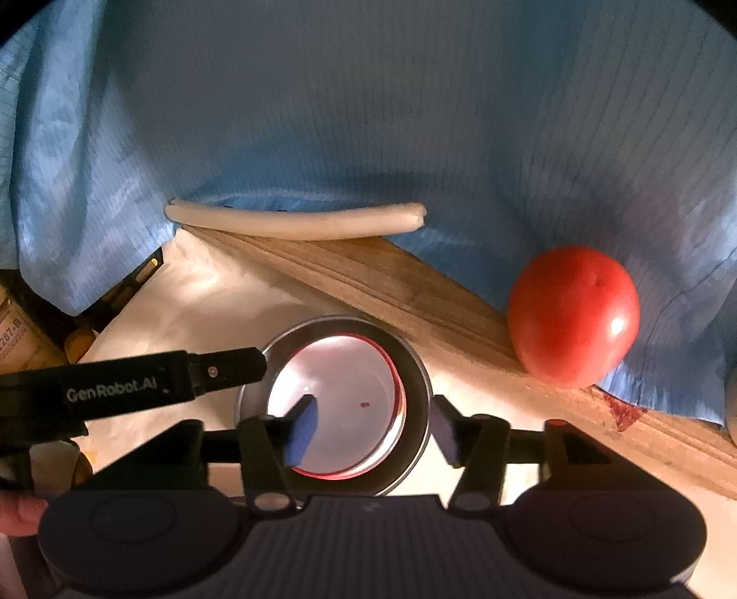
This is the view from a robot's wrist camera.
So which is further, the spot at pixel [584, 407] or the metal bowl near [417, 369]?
metal bowl near [417, 369]

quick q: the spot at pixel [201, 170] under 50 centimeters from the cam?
yep

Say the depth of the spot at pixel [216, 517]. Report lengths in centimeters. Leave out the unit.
4.7

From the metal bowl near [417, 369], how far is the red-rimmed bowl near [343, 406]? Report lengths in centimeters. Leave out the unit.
5.5

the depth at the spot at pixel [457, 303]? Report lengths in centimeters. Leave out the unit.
20.6

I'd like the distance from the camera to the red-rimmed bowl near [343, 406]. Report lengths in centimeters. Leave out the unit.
22.1

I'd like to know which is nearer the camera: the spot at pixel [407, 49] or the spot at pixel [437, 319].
spot at pixel [407, 49]

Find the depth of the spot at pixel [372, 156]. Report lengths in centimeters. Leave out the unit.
20.9

